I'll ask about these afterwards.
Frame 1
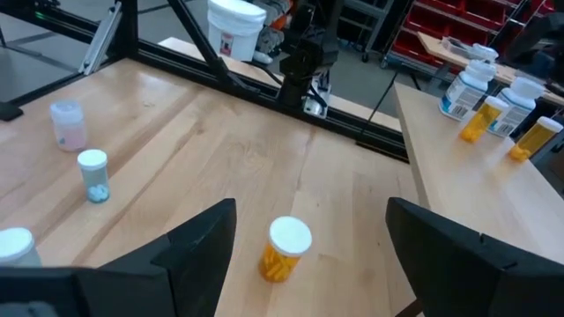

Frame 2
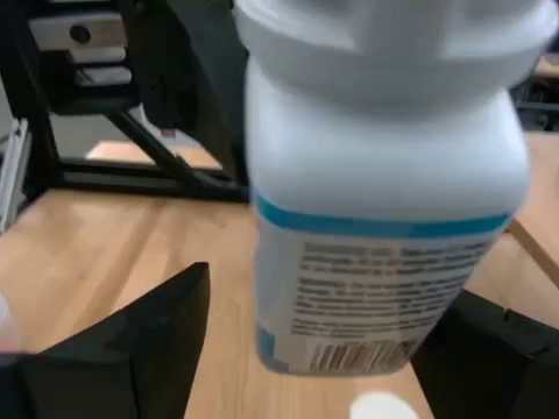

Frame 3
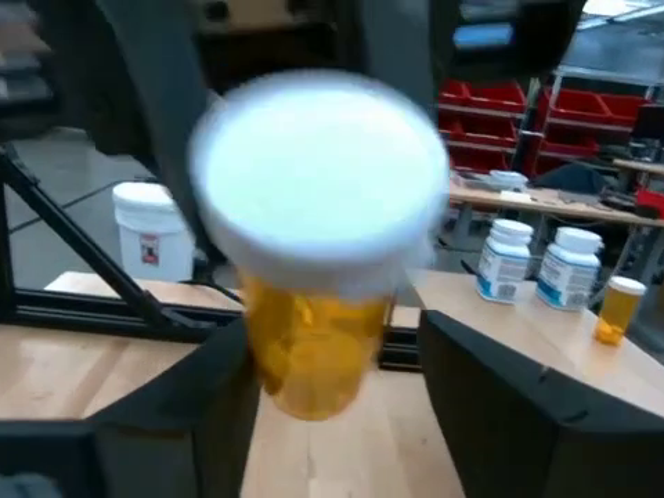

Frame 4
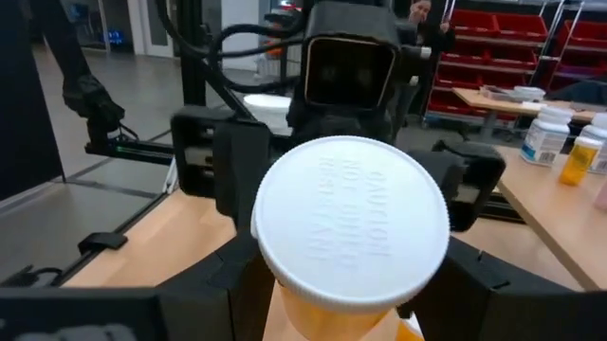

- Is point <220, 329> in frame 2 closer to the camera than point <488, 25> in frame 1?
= Yes
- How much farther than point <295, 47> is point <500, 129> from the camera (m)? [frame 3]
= 4.26
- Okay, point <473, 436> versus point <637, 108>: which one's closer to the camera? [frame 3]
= point <473, 436>
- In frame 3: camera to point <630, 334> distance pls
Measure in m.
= 2.92
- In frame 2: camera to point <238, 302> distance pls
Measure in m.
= 0.39
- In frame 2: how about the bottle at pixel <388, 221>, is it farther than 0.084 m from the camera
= No
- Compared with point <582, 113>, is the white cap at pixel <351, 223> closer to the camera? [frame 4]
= Yes
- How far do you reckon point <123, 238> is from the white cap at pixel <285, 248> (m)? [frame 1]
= 0.18
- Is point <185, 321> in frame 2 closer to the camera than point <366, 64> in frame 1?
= Yes
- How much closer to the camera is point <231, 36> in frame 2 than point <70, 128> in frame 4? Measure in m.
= 2.99
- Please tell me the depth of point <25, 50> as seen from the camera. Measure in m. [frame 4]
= 1.82
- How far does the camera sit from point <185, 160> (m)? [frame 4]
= 0.17
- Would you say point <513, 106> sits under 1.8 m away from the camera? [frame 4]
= No
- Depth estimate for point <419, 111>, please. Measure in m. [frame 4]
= 4.21
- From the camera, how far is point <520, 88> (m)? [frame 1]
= 0.41
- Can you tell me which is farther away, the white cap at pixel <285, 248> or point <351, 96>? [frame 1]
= point <351, 96>
